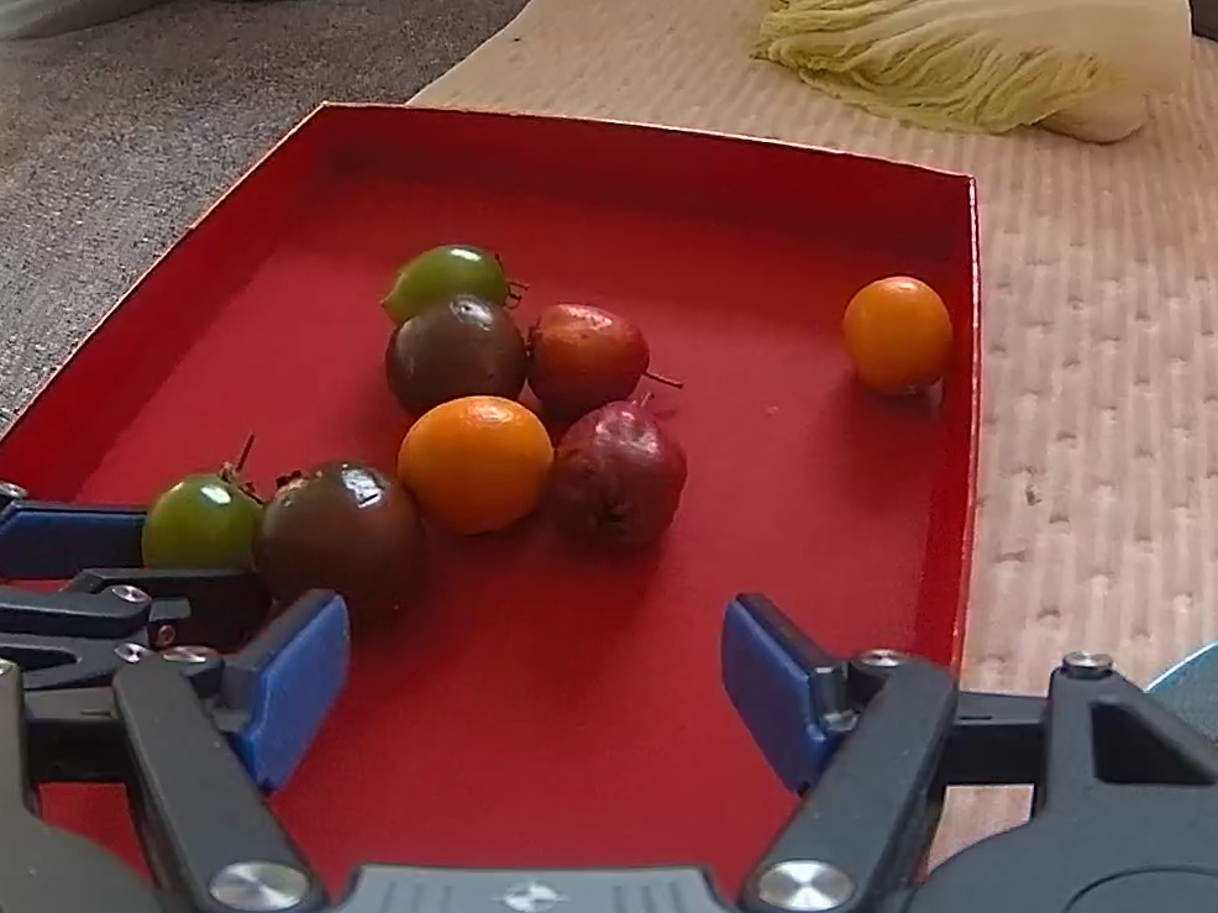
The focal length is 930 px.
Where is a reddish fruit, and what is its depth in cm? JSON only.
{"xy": [620, 465], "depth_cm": 20.8}
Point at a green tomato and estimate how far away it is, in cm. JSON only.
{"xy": [201, 520], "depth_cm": 20.8}
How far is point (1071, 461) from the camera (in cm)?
22.1
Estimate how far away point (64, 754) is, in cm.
8.0
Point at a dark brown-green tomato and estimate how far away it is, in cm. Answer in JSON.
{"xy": [339, 526], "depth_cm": 20.1}
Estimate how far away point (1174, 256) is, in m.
0.27
